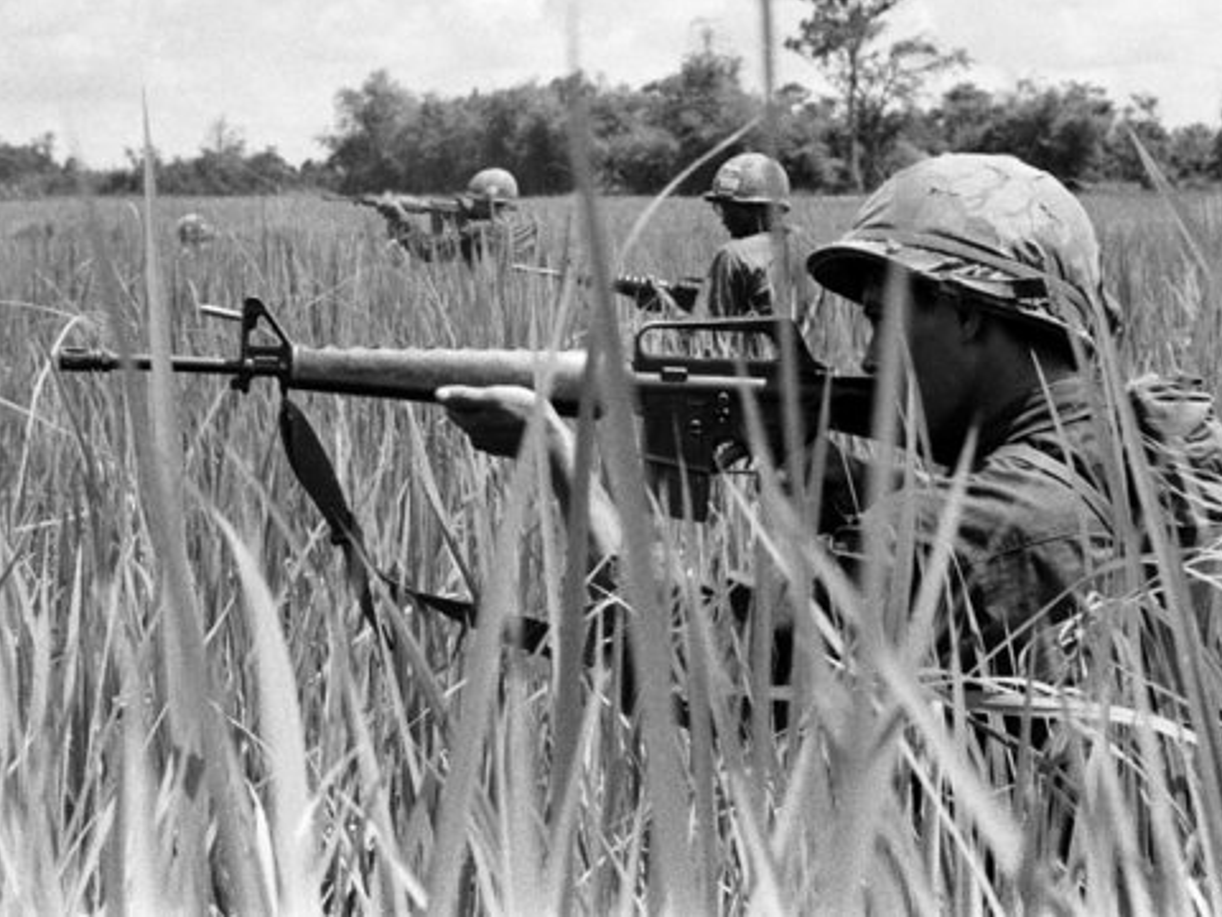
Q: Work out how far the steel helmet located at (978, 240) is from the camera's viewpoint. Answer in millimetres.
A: 2528
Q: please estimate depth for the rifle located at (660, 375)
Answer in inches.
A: 99.1
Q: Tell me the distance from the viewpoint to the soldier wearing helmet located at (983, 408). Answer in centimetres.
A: 257.5
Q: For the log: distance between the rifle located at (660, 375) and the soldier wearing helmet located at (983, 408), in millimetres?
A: 316
